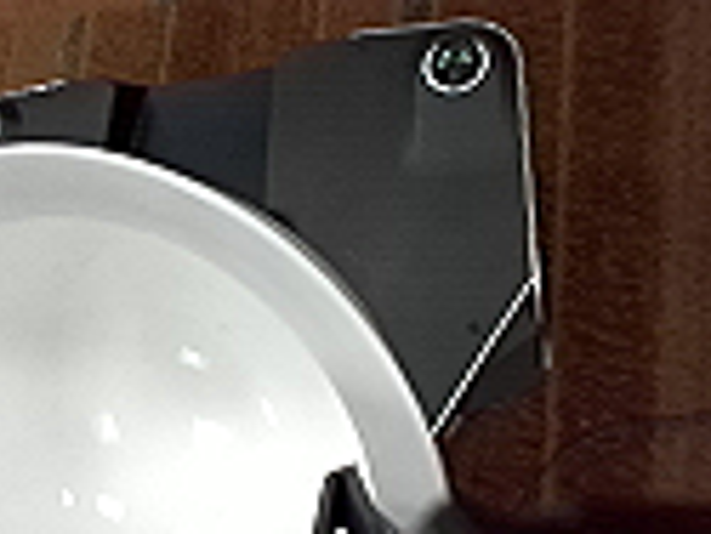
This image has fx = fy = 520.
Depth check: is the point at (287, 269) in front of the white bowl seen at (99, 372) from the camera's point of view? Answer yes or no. yes
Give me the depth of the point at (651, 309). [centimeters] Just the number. 66.7
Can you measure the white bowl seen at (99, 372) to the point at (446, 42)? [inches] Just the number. 15.5
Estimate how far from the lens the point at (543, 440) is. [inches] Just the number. 26.3
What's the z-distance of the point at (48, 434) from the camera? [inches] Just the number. 6.0
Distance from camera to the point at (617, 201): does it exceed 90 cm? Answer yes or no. no
